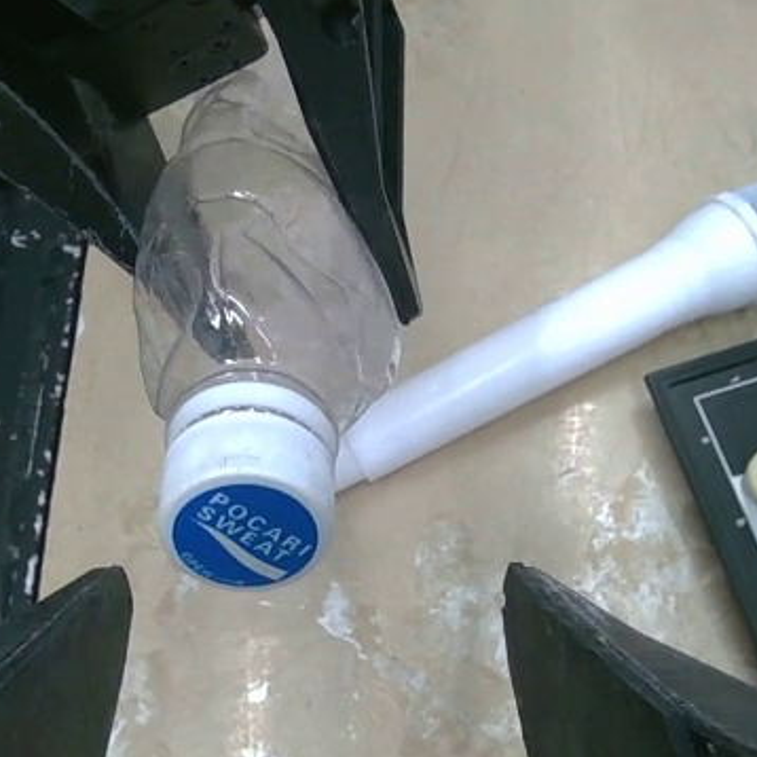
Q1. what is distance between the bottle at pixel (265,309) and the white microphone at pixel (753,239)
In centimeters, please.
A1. I get 25.1 centimeters.

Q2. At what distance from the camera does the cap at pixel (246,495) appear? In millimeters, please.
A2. The cap at pixel (246,495) sits about 134 millimeters away.

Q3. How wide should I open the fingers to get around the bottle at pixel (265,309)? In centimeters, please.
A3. Close to 5.6 centimeters.

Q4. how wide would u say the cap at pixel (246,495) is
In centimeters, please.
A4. Approximately 2.8 centimeters.

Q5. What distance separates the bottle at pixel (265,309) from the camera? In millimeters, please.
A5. Somewhere near 157 millimeters.

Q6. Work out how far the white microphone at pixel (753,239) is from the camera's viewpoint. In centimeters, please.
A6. Looks like 32.2 centimeters.

